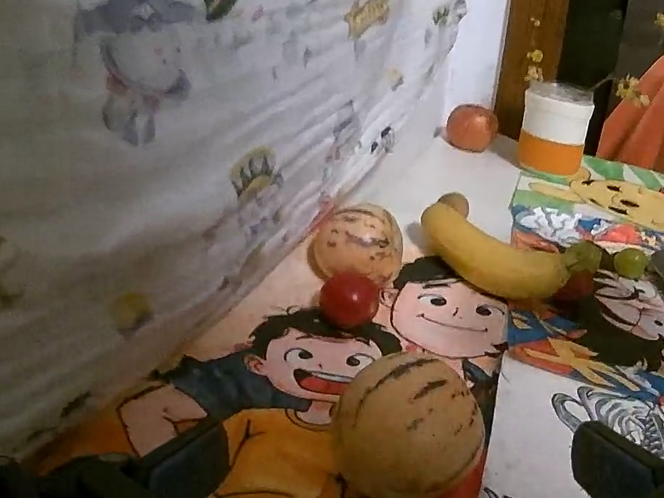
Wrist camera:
1. Which is wider in real life, the striped tan melon or the red tomato @ (x=350, y=300)?
striped tan melon
2. Is the large banana positioned nearer to the camera than the striped tan melon, or farther away from it? Answer with closer or farther.
farther
3. Does the hanging printed cloth @ (x=103, y=46) need to move down or up in the image so that it reaches the partly hidden red fruit @ (x=575, y=287)?
down
4. The orange-red apple doesn't move, so does the large banana have to travel farther from the camera or closer to the camera to get to it?
farther
5. is the orange-and-white jar down or up from the red tomato @ (x=350, y=300) in the photo? one word answer
up
